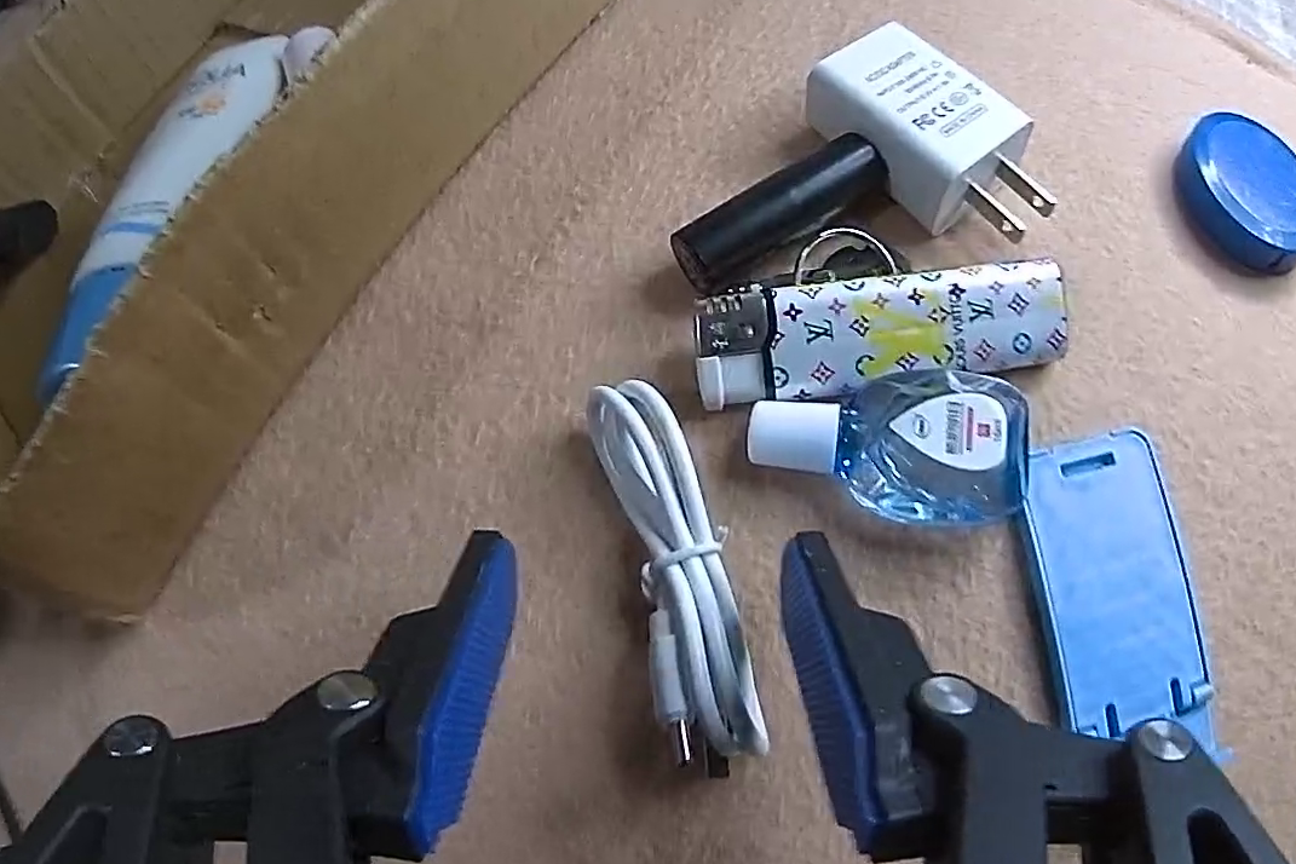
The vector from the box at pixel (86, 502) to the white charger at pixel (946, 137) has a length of 7.7 inches.
